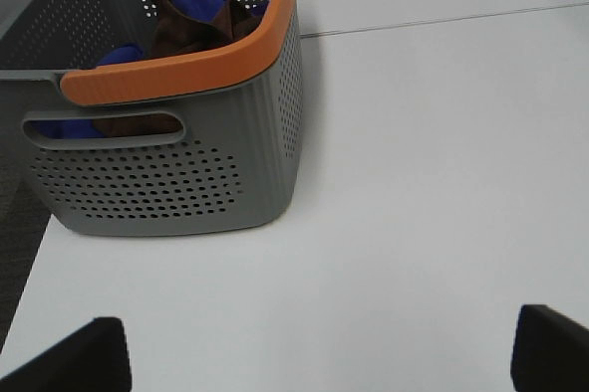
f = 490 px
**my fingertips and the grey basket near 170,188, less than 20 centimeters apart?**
no

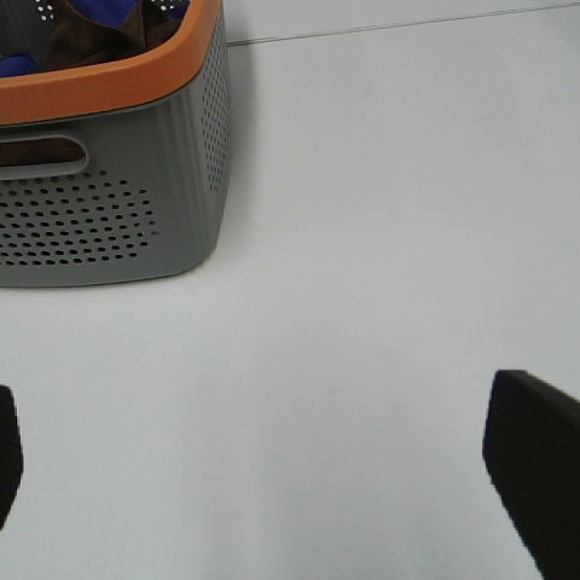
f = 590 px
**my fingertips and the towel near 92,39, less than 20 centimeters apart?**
no

